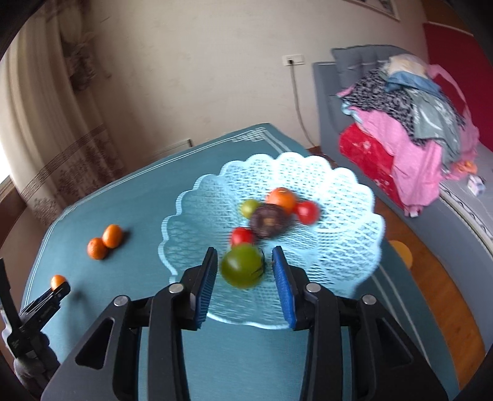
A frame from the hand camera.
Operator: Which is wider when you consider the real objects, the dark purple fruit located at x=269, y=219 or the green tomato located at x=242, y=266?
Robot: the dark purple fruit
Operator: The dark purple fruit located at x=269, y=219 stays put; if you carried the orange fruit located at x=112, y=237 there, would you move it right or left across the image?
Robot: right
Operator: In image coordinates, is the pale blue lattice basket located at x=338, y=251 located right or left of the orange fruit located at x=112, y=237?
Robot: right
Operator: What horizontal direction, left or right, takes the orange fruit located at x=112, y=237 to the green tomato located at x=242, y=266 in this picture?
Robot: right
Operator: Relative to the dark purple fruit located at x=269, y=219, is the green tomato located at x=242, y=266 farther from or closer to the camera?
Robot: closer
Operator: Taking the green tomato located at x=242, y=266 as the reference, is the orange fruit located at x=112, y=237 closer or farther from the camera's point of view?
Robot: farther
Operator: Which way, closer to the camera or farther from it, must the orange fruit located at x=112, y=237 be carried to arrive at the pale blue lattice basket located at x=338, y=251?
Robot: closer
